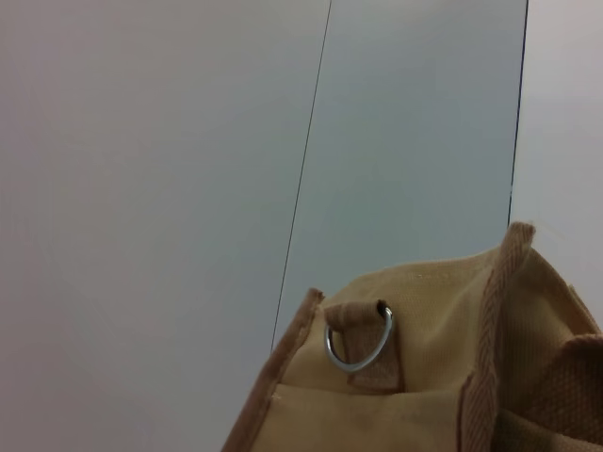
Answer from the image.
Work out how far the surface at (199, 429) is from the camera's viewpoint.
47.9 centimeters
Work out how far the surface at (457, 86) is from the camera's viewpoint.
64.6 centimeters
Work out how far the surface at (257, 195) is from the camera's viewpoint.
53.2 centimeters
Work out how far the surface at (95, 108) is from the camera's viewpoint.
45.6 centimeters
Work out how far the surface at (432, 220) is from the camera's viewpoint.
61.9 centimeters
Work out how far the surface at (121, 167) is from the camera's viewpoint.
46.3 centimeters
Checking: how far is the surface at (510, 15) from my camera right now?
69.3 centimeters
